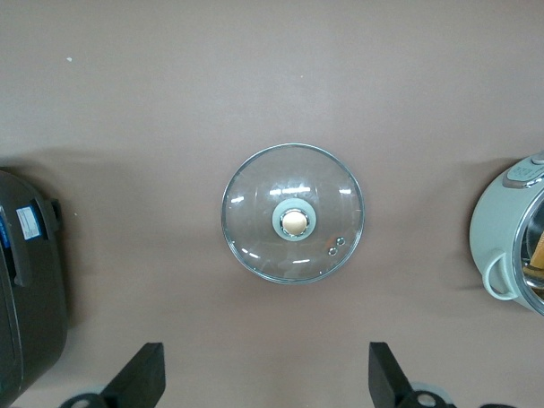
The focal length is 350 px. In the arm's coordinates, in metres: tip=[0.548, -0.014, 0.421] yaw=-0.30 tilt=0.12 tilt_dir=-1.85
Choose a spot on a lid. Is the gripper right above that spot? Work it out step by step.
Lid: at (294, 215)
Going straight down, the gripper lands at: (282, 205)
Error right in the image ≈ 0.018 m
Error up in the image ≈ -0.011 m
Image right, in the arm's axes = (cos(yaw), sin(yaw)) = (cos(-0.30), sin(-0.30)) = (0.955, -0.296)
Image up, in the arm's axes = (-sin(yaw), cos(yaw)) = (0.296, 0.955)
Move = error right × image right + error up × image up = 0.018 × (0.955, -0.296) + (-0.011) × (0.296, 0.955) = (0.014, -0.016) m
New position = tip + move = (0.548, -0.014) + (0.014, -0.016) = (0.562, -0.030) m
Length of the move = √(0.014² + (-0.016)²) = 0.021 m
Lined up (within 0.02 m)? 0.021 ≥ 0.02, so no
